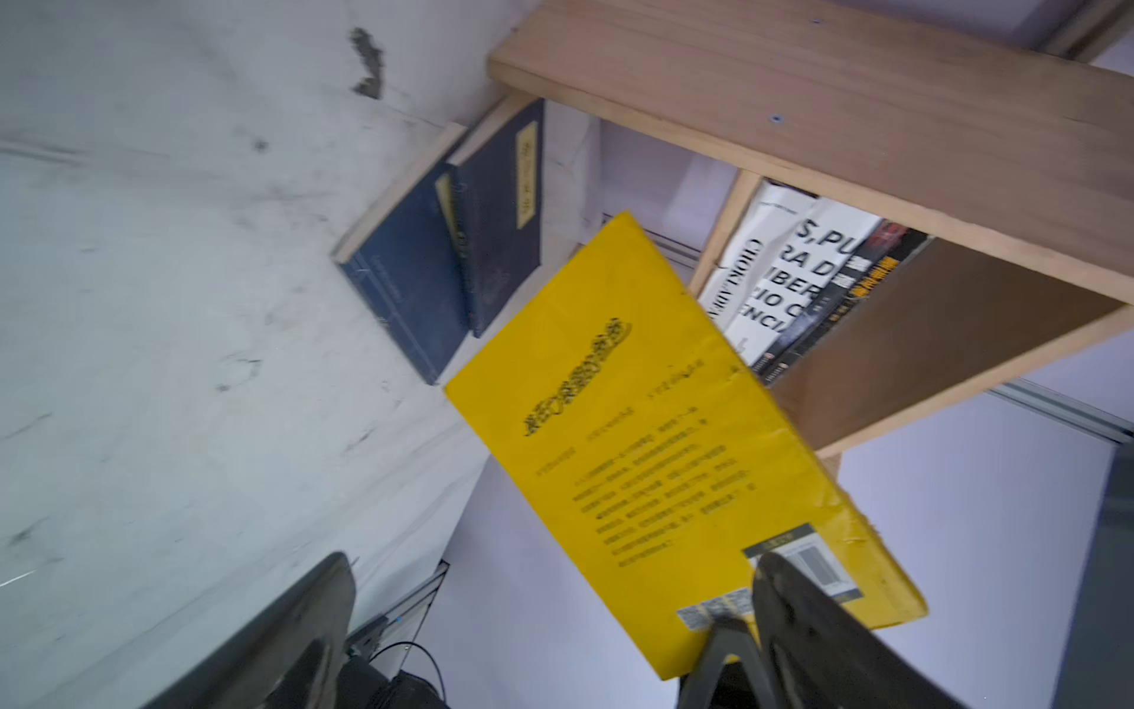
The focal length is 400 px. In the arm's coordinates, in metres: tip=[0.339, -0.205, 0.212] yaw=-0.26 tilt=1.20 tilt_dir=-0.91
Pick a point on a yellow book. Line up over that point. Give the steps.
Yellow book: at (647, 446)
Spot straight below the gripper: (36, 276)
Offset right in the picture: about 0.067 m
Offset up in the picture: about -0.082 m
Picture right, in the arm's axes = (cos(yaw), sin(yaw)) = (cos(-0.26), sin(-0.26)) = (0.966, -0.257)
Picture up, in the arm's axes = (-sin(yaw), cos(yaw)) = (0.257, 0.966)
Move = offset right * picture right + offset up * picture up = 0.067 * (0.966, -0.257) + (-0.082) * (0.257, 0.966) = (0.044, -0.096) m
New position = tip + move = (0.339, -0.205) + (0.044, -0.096) = (0.383, -0.301) m
Length of the move = sqrt(0.044^2 + (-0.096)^2) = 0.106 m
Lined up to begin with (within 0.02 m)? 0.106 >= 0.02, so no
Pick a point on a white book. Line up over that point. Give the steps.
White book: at (836, 225)
Spot straight below the gripper: (36, 276)
Offset right in the picture: about 0.258 m
Offset up in the picture: about -0.088 m, after correcting for the viewing angle (in raw pixels, the point is above the landing spot)
Picture right, in the arm's axes = (cos(yaw), sin(yaw)) = (cos(-0.26), sin(-0.26)) = (0.966, -0.257)
Picture up, in the arm's axes = (-sin(yaw), cos(yaw)) = (0.257, 0.966)
Move = offset right * picture right + offset up * picture up = 0.258 * (0.966, -0.257) + (-0.088) * (0.257, 0.966) = (0.227, -0.151) m
New position = tip + move = (0.339, -0.205) + (0.227, -0.151) = (0.566, -0.356) m
Length of the move = sqrt(0.227^2 + (-0.151)^2) = 0.273 m
Lined up to begin with (within 0.02 m)? 0.273 >= 0.02, so no
